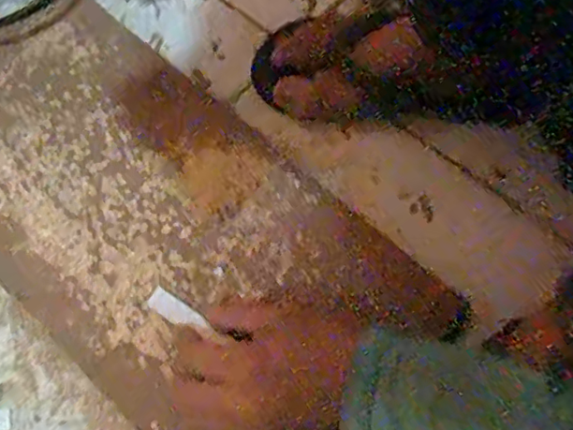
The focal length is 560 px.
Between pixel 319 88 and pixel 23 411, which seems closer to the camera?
pixel 23 411

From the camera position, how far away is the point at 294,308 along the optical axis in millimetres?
375

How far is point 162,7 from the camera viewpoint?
48.1 cm

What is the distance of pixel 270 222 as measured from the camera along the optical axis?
39.8 centimetres

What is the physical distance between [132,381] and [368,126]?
247 millimetres

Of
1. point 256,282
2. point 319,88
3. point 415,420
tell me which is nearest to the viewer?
point 415,420

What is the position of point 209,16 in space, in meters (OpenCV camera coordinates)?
(-0.068, -0.174, 0.482)

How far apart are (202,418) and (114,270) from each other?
0.370 feet

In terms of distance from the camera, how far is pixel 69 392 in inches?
13.94

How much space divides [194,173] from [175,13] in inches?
6.55

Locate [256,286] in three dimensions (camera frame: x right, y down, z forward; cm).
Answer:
(-2.1, 4.8, 37.9)

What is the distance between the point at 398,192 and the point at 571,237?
0.11 meters

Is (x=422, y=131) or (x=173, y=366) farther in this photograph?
(x=422, y=131)

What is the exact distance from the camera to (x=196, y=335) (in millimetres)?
362

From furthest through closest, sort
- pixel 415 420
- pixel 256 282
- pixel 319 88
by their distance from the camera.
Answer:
pixel 319 88
pixel 256 282
pixel 415 420

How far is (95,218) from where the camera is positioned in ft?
1.26

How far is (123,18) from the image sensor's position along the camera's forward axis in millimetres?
473

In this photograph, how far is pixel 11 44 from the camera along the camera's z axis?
1.392ft

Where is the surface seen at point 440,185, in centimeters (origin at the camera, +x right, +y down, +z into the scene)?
(10.5, -2.1, 39.9)

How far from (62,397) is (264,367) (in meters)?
0.13

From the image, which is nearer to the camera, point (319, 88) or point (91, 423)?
point (91, 423)

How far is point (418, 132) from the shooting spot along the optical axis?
0.41 metres

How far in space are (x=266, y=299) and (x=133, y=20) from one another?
27.5 cm
